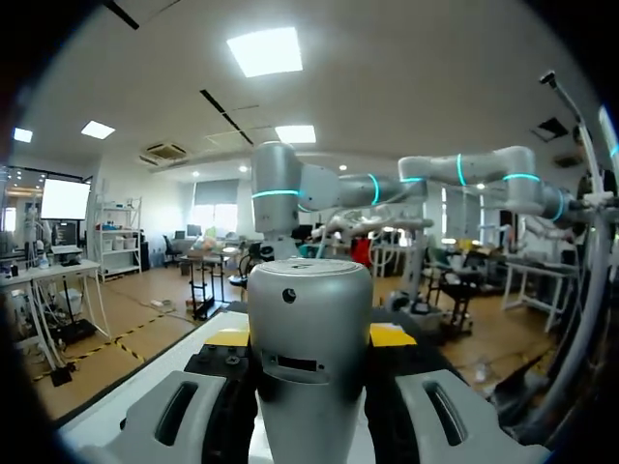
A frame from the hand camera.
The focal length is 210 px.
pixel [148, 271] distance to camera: 3.64 m.
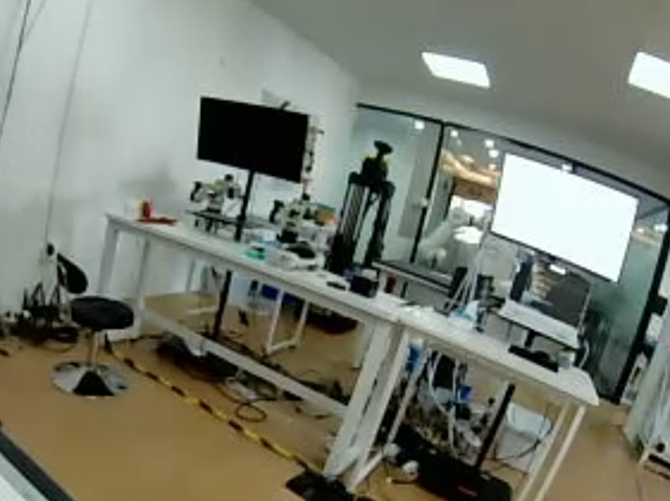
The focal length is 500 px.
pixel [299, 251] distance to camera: 2.14 m.
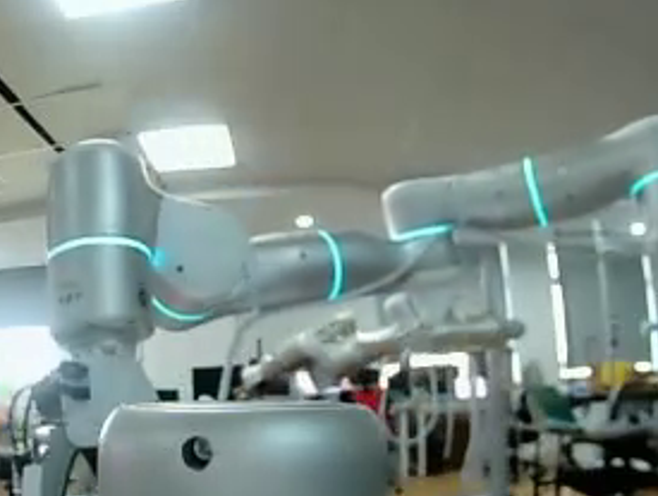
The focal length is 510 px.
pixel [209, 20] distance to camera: 2.22 m.
